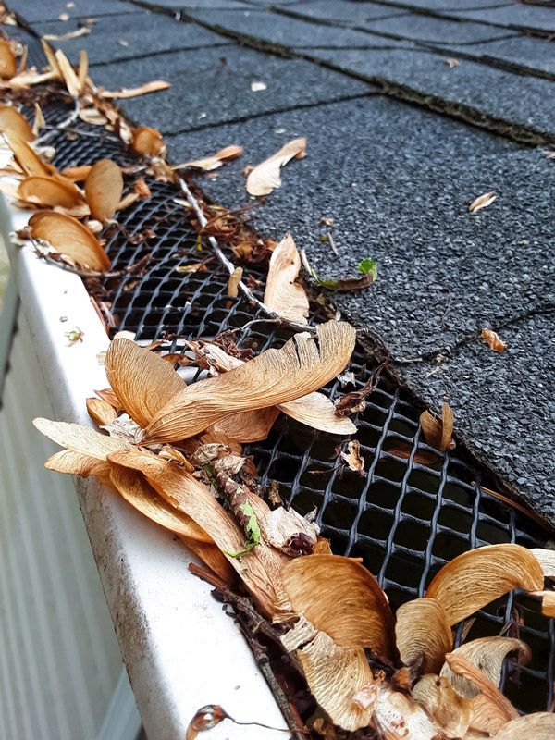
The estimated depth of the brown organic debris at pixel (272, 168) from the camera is 43 centimeters.
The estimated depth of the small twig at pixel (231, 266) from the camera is 37 centimeters.
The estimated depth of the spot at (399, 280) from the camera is 35 centimeters.
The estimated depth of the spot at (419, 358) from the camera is 32 centimeters.
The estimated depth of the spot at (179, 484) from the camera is 28 centimeters.
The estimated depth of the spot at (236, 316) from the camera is 35 centimeters.
